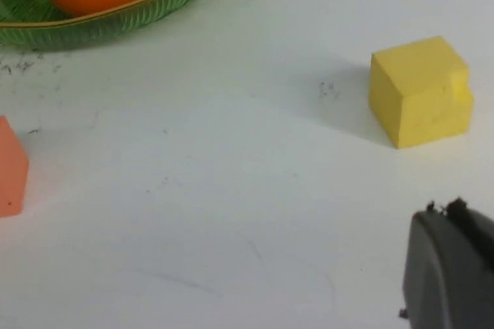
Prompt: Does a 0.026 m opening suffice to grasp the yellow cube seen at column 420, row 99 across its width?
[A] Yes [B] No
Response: B

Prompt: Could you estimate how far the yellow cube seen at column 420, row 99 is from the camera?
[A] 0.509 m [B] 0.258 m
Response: B

